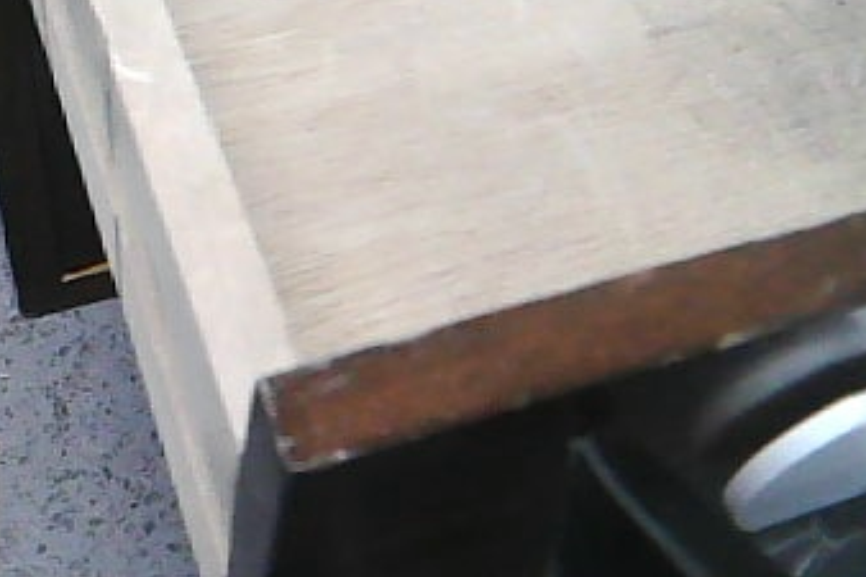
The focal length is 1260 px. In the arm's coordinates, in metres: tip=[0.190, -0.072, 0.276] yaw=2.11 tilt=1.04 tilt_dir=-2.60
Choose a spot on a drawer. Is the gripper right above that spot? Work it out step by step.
Drawer: at (534, 85)
Going straight down, the gripper lands at: (274, 519)
Gap right in the picture ≈ 0.049 m
Gap up in the picture ≈ 0.111 m
Picture right, in the arm's axes = (cos(yaw), sin(yaw)) = (cos(2.11), sin(2.11)) = (-0.513, 0.858)
Picture up, in the arm's axes = (-sin(yaw), cos(yaw)) = (-0.858, -0.513)
Move = gap right · picture right + gap up · picture up = 0.049 · (-0.513, 0.858) + 0.111 · (-0.858, -0.513) = (-0.120, -0.015) m
New position = tip + move = (0.190, -0.072) + (-0.120, -0.015) = (0.070, -0.087) m
Distance to move = √((-0.120)² + (-0.015)²) = 0.121 m
Lined up (within 0.02 m)? 0.121 ≥ 0.02, so no
